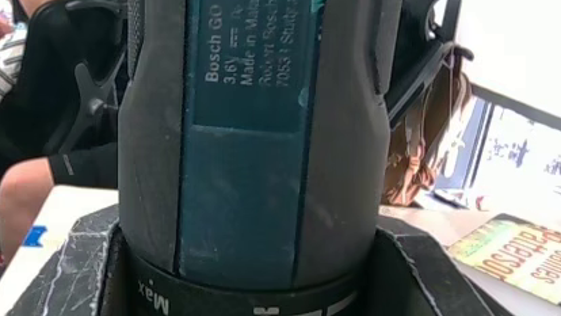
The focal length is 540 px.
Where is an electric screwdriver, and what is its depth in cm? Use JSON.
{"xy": [252, 115], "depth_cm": 6.2}
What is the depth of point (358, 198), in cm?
6.9
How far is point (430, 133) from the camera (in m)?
1.350
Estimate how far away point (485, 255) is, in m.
0.508
